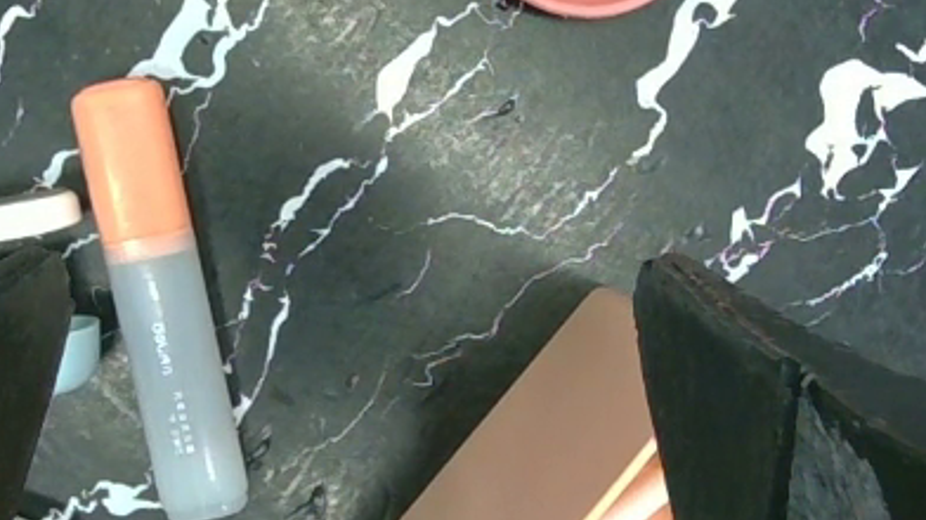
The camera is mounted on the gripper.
> Which way should a virtual pan shift the view, left or right, so that the lip-balm tube drifts toward the edge?
A: left
B: right
B
> On a centred gripper, which side is a bumper pad against the lip-balm tube least needed, right or left?
A: right
B: left
A
